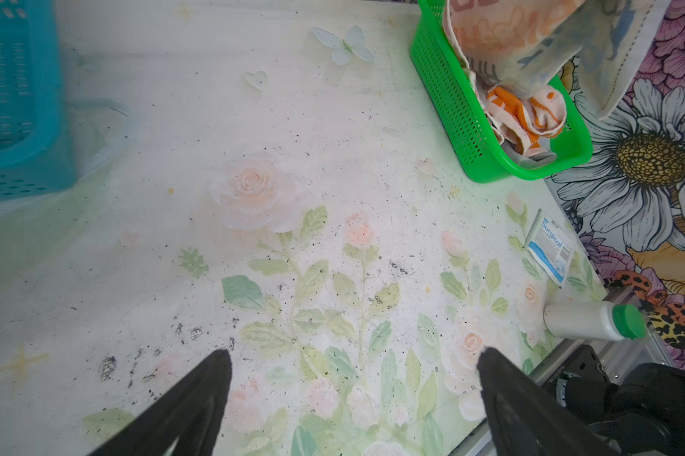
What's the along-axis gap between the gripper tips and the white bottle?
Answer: Still 19.2 cm.
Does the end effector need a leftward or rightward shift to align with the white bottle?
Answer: For the white bottle, it's right.
